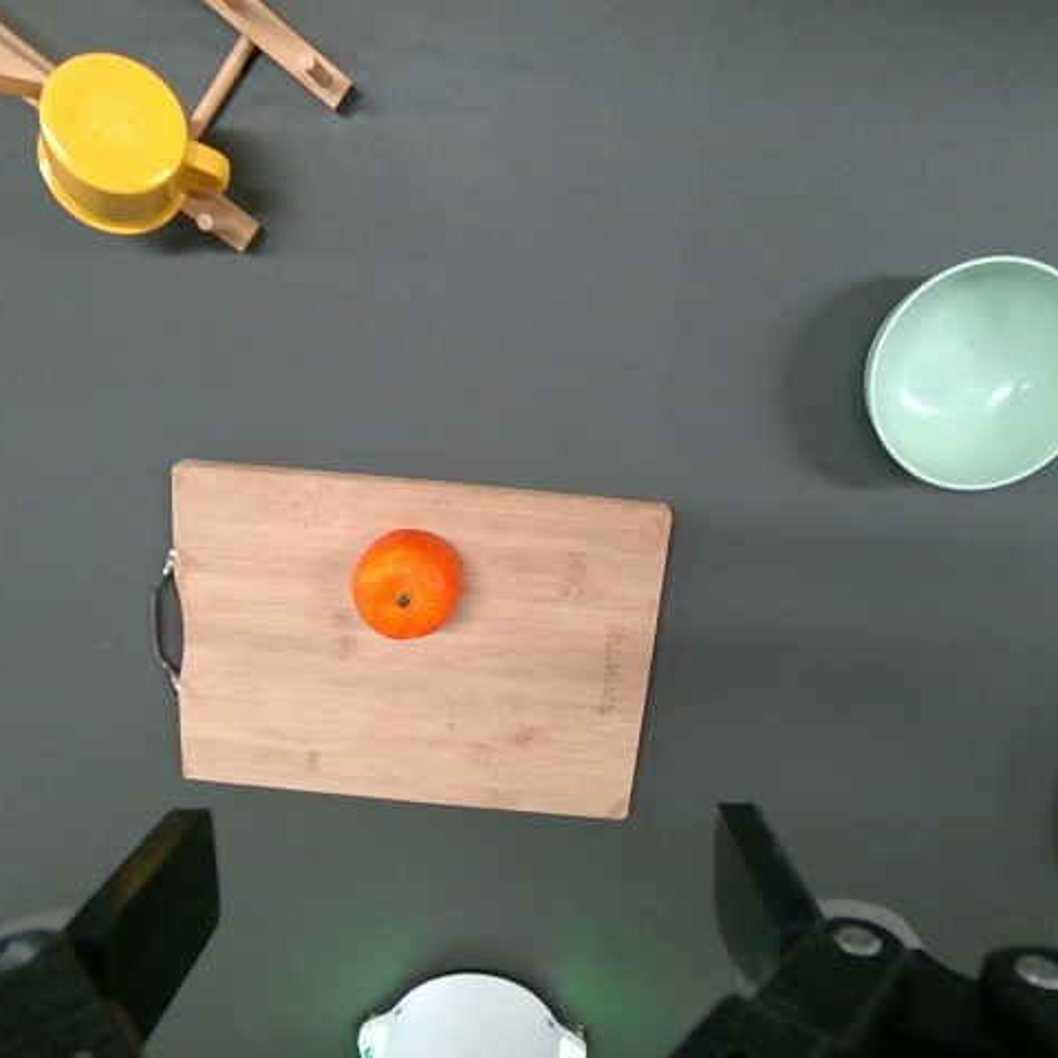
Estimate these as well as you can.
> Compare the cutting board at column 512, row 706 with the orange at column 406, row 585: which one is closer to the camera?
The orange
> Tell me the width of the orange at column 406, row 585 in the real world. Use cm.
6.9 cm
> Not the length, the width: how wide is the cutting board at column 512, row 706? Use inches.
12.8 in
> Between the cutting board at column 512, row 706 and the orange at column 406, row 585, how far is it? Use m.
0.138 m
